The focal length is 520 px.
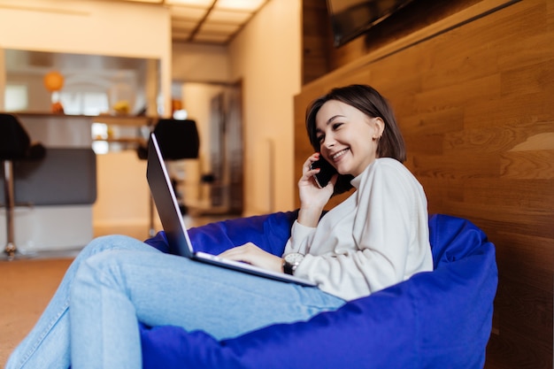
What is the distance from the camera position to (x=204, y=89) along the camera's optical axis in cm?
972

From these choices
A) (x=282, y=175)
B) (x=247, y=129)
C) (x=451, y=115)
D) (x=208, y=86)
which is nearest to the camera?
(x=451, y=115)

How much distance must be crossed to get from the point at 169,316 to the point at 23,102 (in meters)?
5.64

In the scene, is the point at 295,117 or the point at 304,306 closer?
the point at 304,306

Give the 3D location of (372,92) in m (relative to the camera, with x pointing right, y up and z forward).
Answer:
(0.27, 0.26, 1.49)

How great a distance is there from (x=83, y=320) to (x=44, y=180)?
362cm

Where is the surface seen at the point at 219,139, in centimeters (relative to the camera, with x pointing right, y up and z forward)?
(-97, 76, 876)

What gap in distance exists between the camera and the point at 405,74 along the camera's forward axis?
2.26m

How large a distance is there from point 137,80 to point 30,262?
3.22 metres

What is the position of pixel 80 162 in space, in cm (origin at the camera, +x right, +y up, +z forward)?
(-165, 19, 437)

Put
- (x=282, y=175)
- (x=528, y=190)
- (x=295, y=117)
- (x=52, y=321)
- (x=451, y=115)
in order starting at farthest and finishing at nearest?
(x=282, y=175)
(x=295, y=117)
(x=451, y=115)
(x=528, y=190)
(x=52, y=321)

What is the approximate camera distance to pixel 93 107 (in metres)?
6.33

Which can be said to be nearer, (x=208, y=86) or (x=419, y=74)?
(x=419, y=74)

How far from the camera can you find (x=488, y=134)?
5.59ft

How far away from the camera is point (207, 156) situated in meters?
9.54

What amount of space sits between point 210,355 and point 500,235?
1068 mm

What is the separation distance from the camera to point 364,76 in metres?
2.64

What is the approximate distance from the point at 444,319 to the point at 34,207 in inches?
151

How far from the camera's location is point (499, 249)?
1.66 meters

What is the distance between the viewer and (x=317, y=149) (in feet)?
5.57

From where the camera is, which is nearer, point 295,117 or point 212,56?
point 295,117

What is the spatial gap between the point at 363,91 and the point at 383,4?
5.15ft

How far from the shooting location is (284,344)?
3.34 ft
